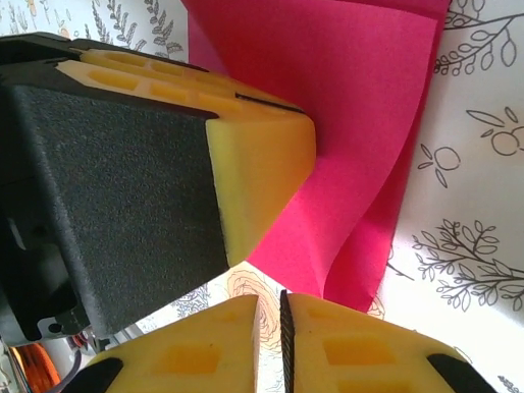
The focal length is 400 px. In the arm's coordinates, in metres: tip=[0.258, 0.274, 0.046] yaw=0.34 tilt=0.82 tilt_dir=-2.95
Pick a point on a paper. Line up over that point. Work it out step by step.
Paper: at (320, 11)
Going straight down, the gripper lands at: (357, 254)
Offset right in the picture ≈ -0.010 m
Offset up in the picture ≈ 0.066 m
Picture right, in the arm's axes = (cos(yaw), sin(yaw)) = (cos(0.34), sin(0.34)) = (0.943, 0.333)
Picture up, in the arm's axes = (-sin(yaw), cos(yaw)) = (-0.333, 0.943)
Move = offset right * picture right + offset up * picture up = -0.010 * (0.943, 0.333) + 0.066 * (-0.333, 0.943) = (-0.031, 0.059) m
Target = tip + move = (0.258, 0.274) + (-0.031, 0.059) = (0.227, 0.333) m
Length of the move = sqrt((-0.031)^2 + 0.059^2) = 0.067 m
Lined up before the move (within 0.02 m)? 0.067 >= 0.02, so no
